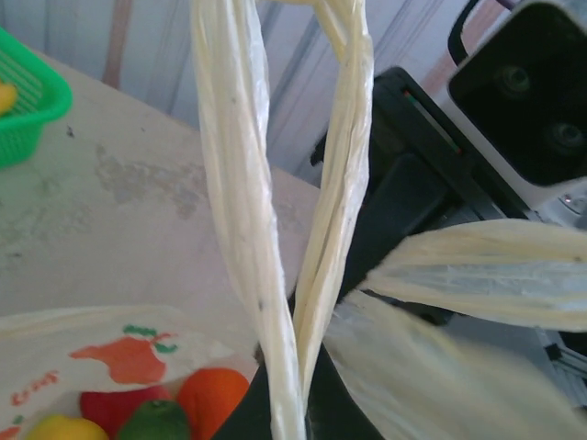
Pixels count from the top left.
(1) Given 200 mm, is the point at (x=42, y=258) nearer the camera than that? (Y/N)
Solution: N
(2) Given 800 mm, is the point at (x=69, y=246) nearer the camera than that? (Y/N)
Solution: Y
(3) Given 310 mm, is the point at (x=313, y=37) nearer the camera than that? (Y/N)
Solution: N
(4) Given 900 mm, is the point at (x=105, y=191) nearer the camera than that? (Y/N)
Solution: Y
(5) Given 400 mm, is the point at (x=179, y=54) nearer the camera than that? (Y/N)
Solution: N
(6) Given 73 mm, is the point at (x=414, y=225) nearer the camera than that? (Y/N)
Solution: N
